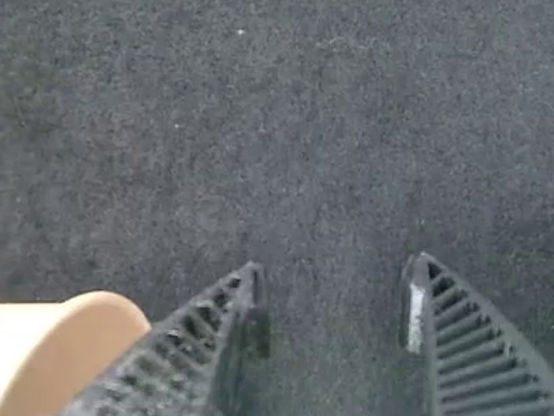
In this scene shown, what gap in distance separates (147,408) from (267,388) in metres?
0.071

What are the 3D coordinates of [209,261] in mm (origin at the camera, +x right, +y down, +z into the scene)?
(-18, 15, 175)

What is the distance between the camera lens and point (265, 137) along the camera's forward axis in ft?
0.599

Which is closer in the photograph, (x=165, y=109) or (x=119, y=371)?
(x=119, y=371)

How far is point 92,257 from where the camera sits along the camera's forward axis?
0.593 feet

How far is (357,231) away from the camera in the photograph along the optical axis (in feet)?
0.565

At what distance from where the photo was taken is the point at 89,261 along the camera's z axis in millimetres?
181

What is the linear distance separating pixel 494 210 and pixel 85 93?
12.3 centimetres

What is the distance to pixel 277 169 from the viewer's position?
18.0cm

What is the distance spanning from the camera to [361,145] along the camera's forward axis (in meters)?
0.178

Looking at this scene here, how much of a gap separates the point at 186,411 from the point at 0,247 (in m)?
0.108

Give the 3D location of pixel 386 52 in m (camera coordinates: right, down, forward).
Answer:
(0.032, -0.045, 0.185)

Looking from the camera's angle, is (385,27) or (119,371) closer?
(119,371)

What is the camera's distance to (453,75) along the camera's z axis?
0.591ft

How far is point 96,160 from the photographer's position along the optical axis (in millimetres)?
188

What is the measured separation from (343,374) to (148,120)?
0.091m
